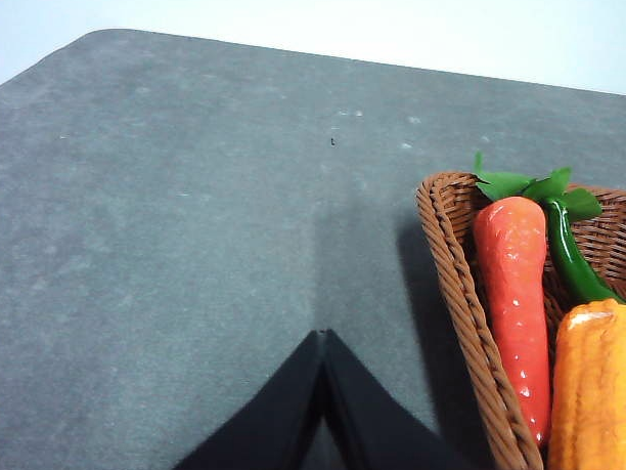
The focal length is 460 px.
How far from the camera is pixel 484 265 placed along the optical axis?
268mm

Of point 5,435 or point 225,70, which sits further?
point 225,70

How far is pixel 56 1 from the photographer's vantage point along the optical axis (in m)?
0.673

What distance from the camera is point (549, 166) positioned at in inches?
19.11

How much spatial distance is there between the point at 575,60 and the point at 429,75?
225mm

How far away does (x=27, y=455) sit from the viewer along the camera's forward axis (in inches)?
8.06

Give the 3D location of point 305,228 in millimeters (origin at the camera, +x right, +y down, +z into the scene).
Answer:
(-6, -5, 354)

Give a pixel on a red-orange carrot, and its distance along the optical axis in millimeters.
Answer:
(515, 293), 243 millimeters

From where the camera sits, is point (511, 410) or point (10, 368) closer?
point (511, 410)

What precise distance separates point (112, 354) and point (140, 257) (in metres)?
0.078

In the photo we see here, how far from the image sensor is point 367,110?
0.553m

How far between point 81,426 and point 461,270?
0.632ft

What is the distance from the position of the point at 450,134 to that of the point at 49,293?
42.1cm

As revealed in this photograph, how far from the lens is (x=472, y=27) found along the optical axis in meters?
0.668

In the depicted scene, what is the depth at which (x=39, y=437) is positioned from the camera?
211mm

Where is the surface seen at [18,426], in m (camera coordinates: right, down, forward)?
(-0.132, 0.086, 0.214)

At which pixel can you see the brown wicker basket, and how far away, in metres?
[459,282], 0.222 metres

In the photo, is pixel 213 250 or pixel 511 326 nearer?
pixel 511 326

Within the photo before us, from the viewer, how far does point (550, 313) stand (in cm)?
29.0

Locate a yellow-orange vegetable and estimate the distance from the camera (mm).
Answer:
(601, 390), 191 mm
